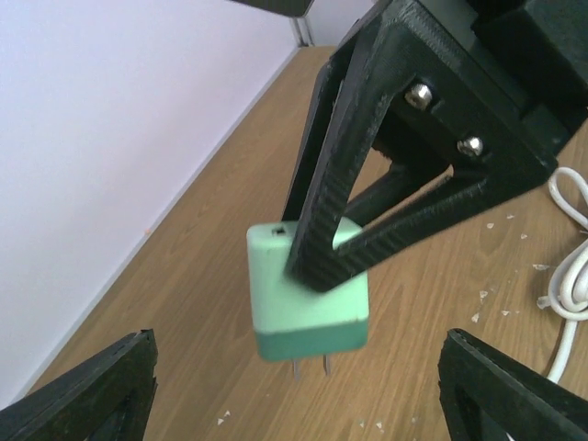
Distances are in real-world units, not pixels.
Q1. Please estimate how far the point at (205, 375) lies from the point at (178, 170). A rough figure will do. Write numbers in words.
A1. fourteen inches

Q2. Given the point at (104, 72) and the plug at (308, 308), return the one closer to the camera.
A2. the plug at (308, 308)

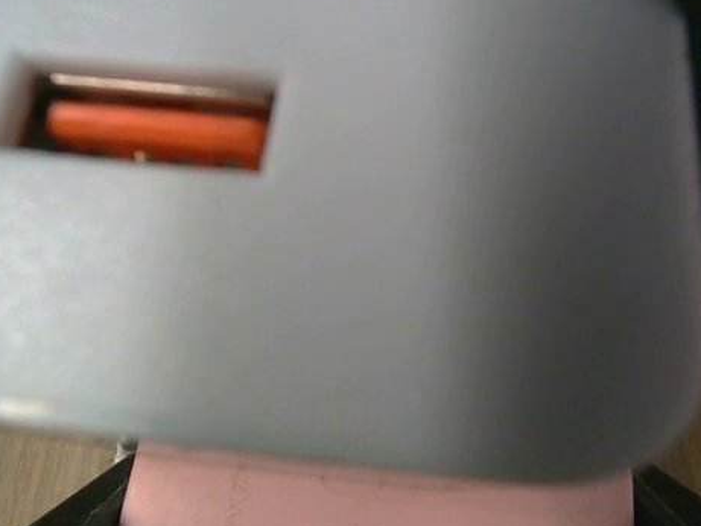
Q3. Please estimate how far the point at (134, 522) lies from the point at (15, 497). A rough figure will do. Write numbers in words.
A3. four inches

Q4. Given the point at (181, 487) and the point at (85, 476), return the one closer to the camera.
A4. the point at (181, 487)

